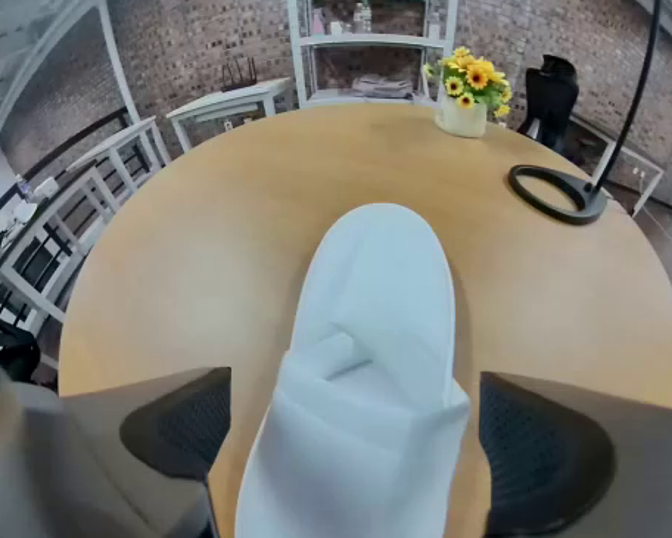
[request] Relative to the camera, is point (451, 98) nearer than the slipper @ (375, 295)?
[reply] No.
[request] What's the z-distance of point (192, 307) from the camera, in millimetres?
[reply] 188 mm.
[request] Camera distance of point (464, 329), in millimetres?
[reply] 149 mm.
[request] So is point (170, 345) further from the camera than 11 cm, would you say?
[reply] Yes.
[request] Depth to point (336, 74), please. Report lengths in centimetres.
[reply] 171.3 cm.
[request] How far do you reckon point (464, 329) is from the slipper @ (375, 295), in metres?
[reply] 0.087 m.
